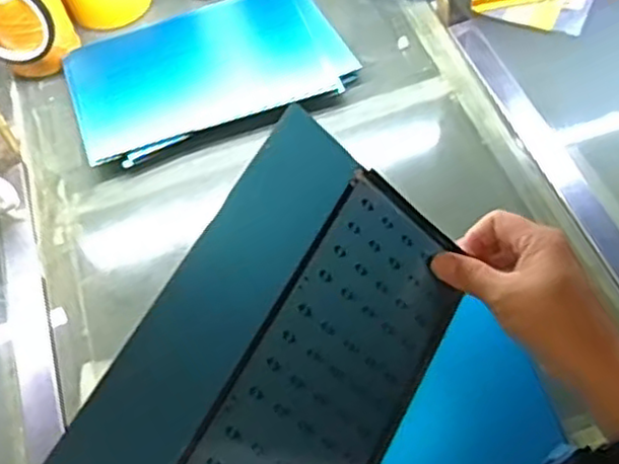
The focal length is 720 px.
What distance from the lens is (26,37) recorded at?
0.765m

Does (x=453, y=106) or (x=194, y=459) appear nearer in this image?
(x=194, y=459)

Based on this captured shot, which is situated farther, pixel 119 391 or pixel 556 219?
pixel 556 219

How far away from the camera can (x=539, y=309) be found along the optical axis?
413mm

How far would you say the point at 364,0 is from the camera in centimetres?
85.1

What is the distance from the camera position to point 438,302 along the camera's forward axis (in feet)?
1.539

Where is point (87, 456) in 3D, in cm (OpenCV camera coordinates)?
(-10.7, 10.9, 34.8)

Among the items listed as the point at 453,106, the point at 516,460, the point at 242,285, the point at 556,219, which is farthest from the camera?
the point at 453,106

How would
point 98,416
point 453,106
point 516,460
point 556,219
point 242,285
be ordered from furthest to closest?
1. point 453,106
2. point 556,219
3. point 516,460
4. point 242,285
5. point 98,416

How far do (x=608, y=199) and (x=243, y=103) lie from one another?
397mm

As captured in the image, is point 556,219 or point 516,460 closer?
point 516,460

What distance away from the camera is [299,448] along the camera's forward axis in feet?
1.322

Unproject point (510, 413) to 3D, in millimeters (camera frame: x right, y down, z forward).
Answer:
(158, 143, 548)

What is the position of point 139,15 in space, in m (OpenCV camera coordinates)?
(-0.199, -0.254, 0.867)

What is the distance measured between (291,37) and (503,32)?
238mm

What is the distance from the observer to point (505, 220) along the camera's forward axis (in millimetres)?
463

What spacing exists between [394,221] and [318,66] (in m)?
0.363

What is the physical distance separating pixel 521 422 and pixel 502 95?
355 millimetres

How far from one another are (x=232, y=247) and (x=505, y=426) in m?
0.282

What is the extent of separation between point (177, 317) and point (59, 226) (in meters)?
0.368

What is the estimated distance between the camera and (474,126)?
2.376ft

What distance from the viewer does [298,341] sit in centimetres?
41.1

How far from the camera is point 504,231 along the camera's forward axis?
46.2cm
